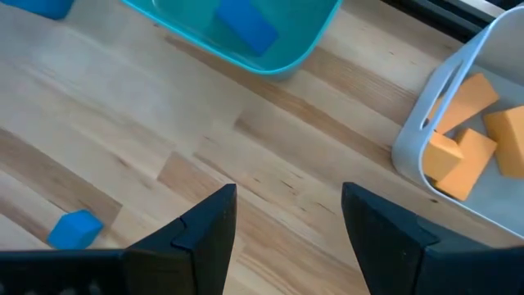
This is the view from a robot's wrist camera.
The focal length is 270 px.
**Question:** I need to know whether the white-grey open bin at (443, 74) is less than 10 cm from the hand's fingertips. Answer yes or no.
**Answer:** No.

